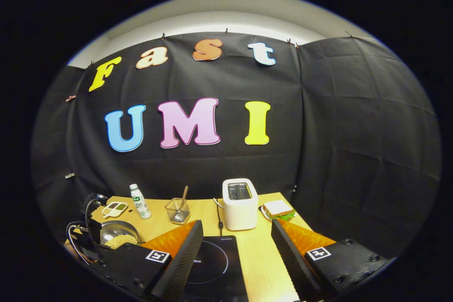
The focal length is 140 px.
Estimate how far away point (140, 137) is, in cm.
72.4
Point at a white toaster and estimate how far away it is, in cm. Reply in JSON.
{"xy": [239, 194], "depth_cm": 52.7}
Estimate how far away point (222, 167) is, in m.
0.89
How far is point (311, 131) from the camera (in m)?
0.90
